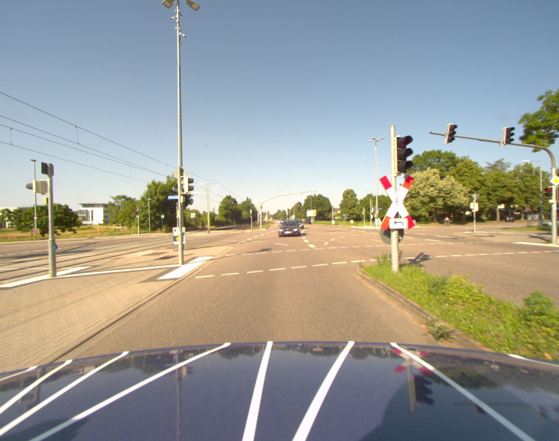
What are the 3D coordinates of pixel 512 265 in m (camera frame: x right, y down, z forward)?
(7.45, 1.46, 8.01)

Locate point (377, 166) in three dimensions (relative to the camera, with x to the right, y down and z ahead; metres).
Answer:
(15.69, -8.66, 39.63)

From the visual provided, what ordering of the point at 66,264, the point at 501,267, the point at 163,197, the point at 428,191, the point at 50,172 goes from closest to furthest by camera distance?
the point at 50,172 → the point at 501,267 → the point at 66,264 → the point at 163,197 → the point at 428,191

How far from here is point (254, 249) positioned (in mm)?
12897

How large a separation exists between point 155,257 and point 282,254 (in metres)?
6.20

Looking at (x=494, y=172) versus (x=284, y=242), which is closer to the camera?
(x=284, y=242)

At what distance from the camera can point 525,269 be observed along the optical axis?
743cm

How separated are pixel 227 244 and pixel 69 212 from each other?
133 ft

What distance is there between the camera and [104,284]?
658 centimetres

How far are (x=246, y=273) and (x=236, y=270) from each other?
0.49 metres

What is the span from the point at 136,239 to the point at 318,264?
23.5 meters

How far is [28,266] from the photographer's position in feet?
33.1

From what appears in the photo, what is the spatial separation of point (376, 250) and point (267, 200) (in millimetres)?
30573

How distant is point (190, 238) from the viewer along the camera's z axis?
2513 centimetres

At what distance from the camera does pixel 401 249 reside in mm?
12300

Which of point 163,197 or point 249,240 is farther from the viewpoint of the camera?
point 163,197

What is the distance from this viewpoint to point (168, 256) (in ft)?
38.4

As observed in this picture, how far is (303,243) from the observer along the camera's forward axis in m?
16.0

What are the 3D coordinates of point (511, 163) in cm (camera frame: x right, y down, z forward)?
(6321, -1553, 6854)

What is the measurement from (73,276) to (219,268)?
490 cm

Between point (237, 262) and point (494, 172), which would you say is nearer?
point (237, 262)

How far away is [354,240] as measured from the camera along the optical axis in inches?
687

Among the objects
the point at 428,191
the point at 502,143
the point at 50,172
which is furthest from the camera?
the point at 428,191
